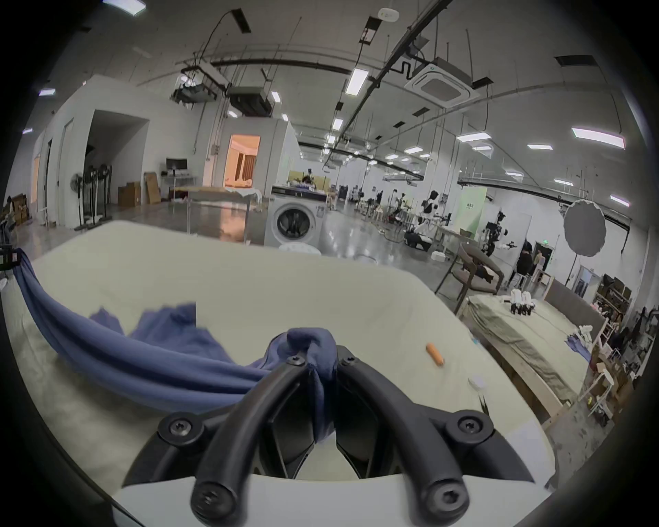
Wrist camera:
In this picture, how far from the camera is the point at 454,273 (m)? A rough figure will do. Just the number. -> 1.9
The point at 306,250 and the point at 230,246: which of them is farther from the lens? -> point at 306,250
How far would I have to move to get from the point at 361,188 to the point at 353,133 in a straight line (m)? A rough figure will do. Just the number. -> 2.8
Need the farther of the point at 296,324 and the point at 361,188 from the camera. -> point at 361,188
Give me the depth of the point at 353,133. Give it in m. A rough figure will do. Just the number. -> 7.5
Depth estimate for the point at 358,142, please. Give it in m. A rough figure will do. Just the number. -> 7.2
